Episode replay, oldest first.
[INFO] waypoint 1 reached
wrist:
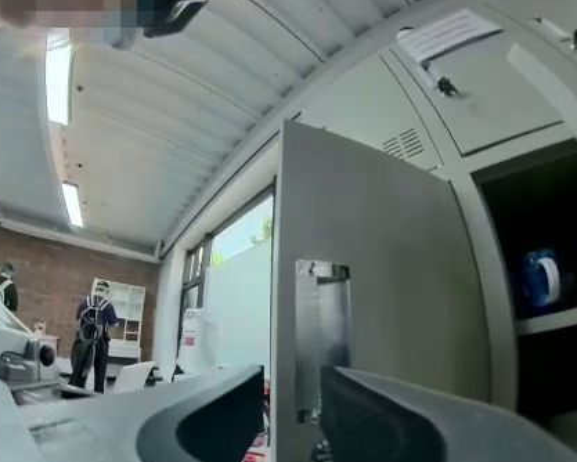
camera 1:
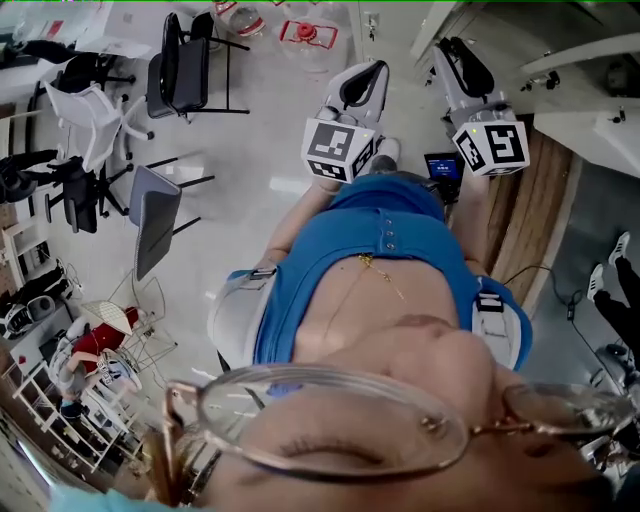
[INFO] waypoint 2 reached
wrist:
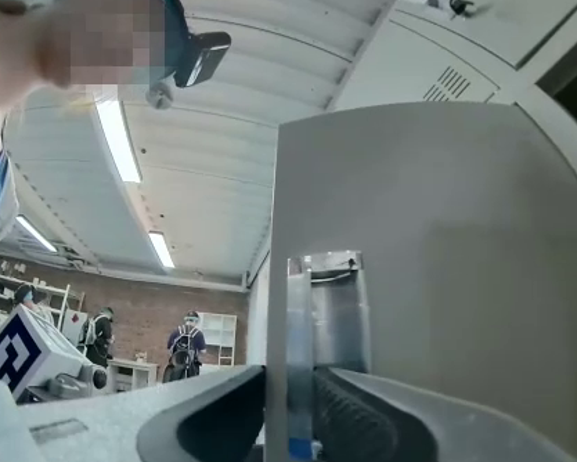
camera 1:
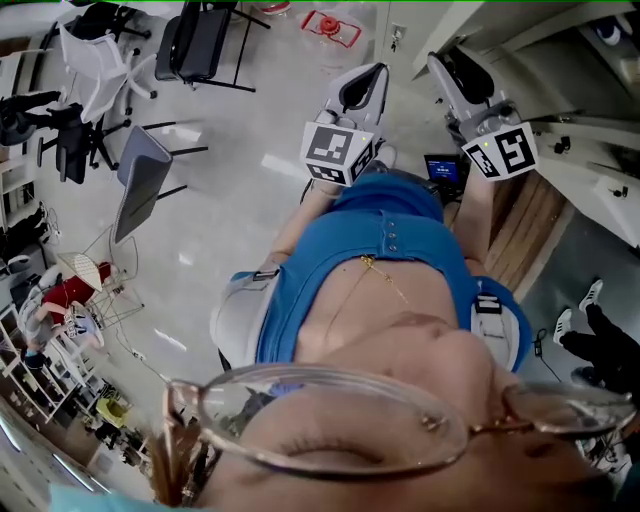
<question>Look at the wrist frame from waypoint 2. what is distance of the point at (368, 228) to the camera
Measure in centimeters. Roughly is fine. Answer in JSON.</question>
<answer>{"result_cm": 12}</answer>
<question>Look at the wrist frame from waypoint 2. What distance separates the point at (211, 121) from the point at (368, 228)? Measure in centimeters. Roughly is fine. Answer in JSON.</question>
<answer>{"result_cm": 208}</answer>
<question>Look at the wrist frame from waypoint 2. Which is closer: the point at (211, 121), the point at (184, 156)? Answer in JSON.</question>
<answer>{"result": "point at (211, 121)"}</answer>
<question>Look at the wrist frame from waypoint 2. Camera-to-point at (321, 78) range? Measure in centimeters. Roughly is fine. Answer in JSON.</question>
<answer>{"result_cm": 149}</answer>
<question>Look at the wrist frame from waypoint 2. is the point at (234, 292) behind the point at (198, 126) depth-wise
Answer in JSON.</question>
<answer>{"result": true}</answer>
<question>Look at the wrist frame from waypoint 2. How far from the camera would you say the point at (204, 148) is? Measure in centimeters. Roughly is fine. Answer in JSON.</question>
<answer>{"result_cm": 201}</answer>
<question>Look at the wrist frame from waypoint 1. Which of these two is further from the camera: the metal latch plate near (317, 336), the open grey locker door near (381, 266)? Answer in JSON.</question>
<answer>{"result": "open grey locker door"}</answer>
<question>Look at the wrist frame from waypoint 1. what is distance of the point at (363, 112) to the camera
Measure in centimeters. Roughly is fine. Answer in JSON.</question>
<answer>{"result_cm": 45}</answer>
